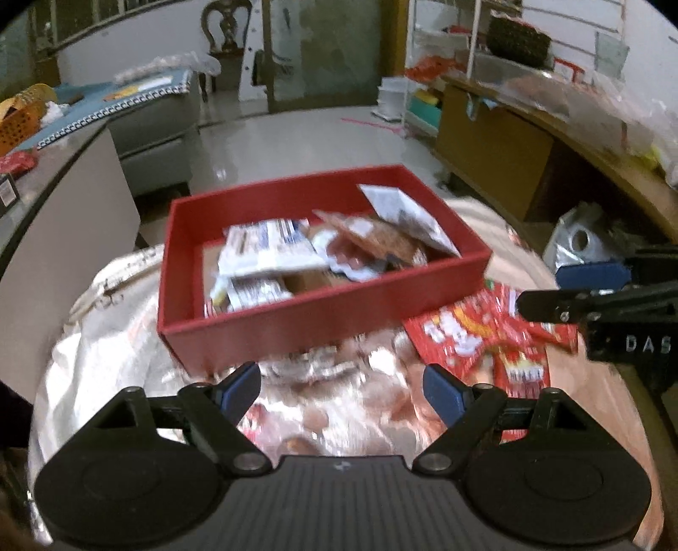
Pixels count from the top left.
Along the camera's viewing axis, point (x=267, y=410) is 0.23 m out.
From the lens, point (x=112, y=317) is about 0.27 m away.
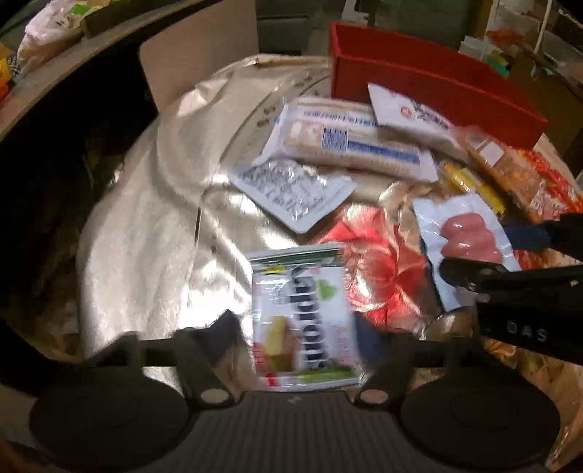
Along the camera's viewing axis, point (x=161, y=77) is 0.25 m out.
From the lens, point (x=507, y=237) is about 0.16 m away.
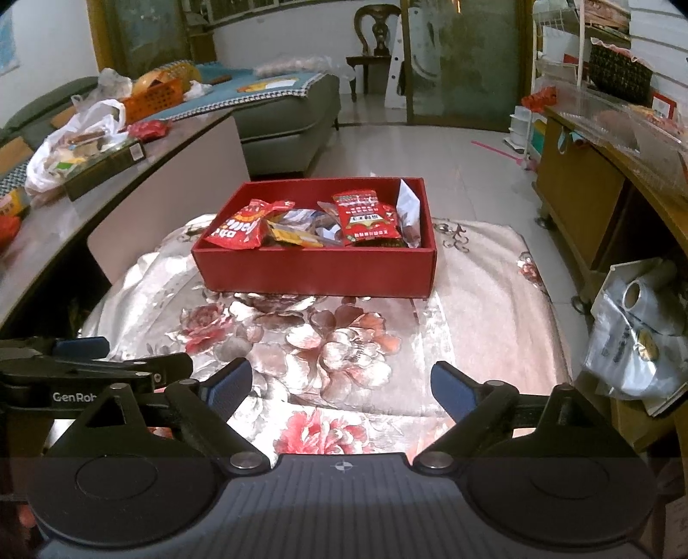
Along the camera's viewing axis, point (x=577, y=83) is 0.63 m out.
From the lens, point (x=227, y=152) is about 0.77 m away.
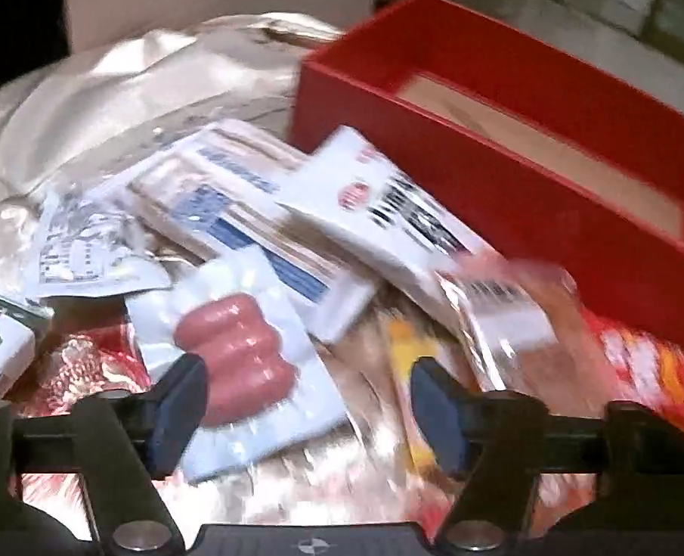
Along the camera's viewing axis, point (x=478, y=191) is 0.29 m out.
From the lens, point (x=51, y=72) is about 0.36 m away.
